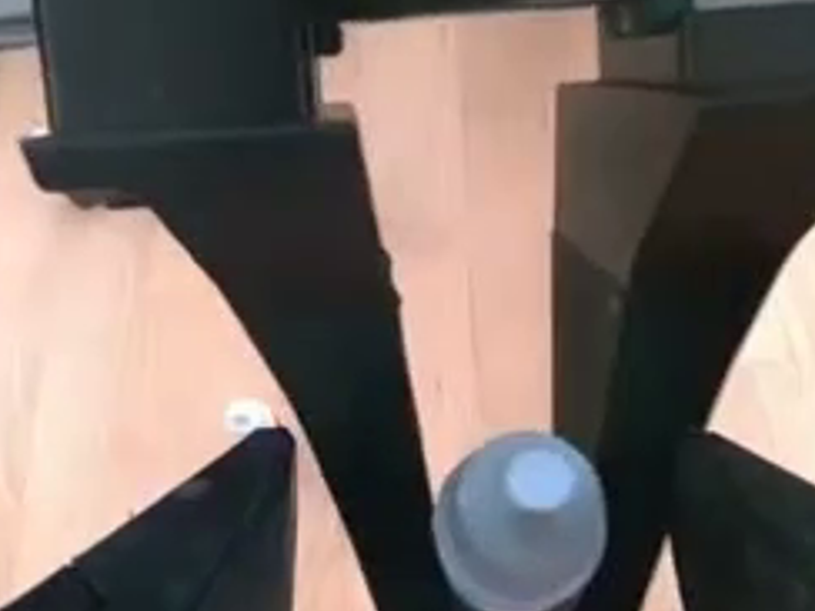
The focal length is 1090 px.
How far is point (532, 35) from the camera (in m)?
0.496
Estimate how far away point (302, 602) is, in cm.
40.7
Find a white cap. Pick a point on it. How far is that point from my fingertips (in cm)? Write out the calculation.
Where the fingertips would meet: at (481, 514), depth: about 10.9 cm
White cap: at (522, 512), depth: about 10.2 cm
Forward = object depth - fingertip depth = 10.2 - 10.9 = -0.7 cm
Right of the fingertips: about 0.3 cm
Down from the fingertips: about -0.1 cm
Straight-line distance = sqrt(forward^2 + right^2 + down^2) = sqrt((-0.7)^2 + 0.3^2 + (-0.1)^2) = 0.8 cm
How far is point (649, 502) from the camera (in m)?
0.120
